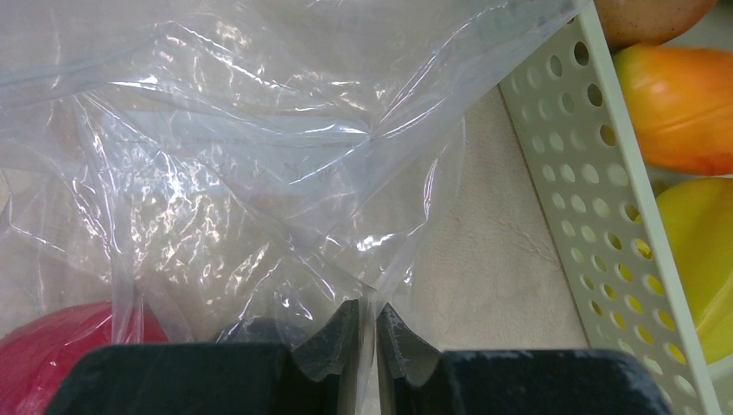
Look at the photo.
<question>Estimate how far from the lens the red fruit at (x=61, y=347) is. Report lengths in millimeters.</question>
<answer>The camera is 133 mm from the red fruit at (x=61, y=347).</answer>
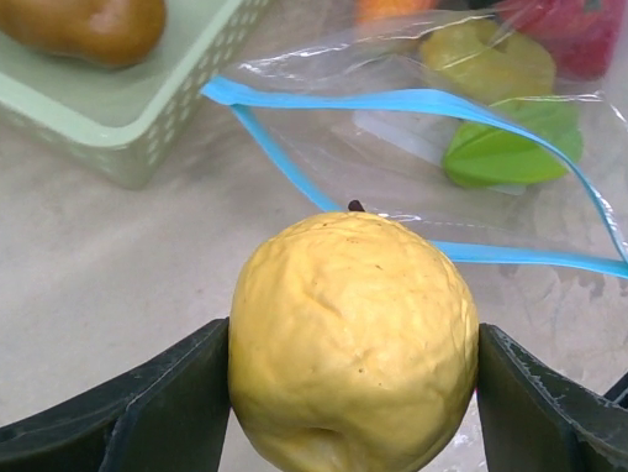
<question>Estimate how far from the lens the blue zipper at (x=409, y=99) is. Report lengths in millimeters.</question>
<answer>The camera is 216 mm from the blue zipper at (x=409, y=99).</answer>
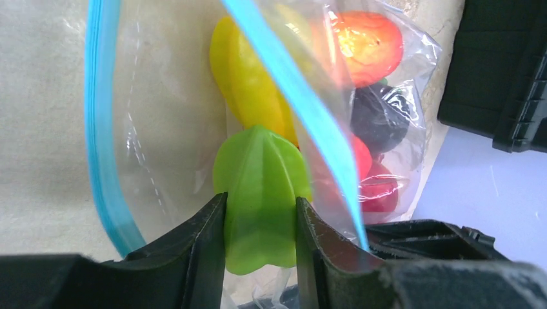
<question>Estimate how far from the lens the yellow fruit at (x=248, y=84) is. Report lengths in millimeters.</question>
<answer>The camera is 145 mm from the yellow fruit at (x=248, y=84).</answer>
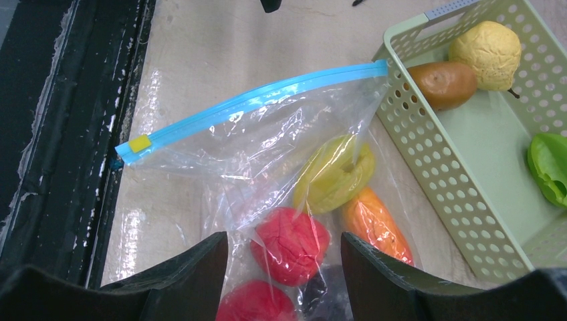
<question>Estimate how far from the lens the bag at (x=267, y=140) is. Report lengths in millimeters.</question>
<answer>The camera is 235 mm from the bag at (x=267, y=140).</answer>
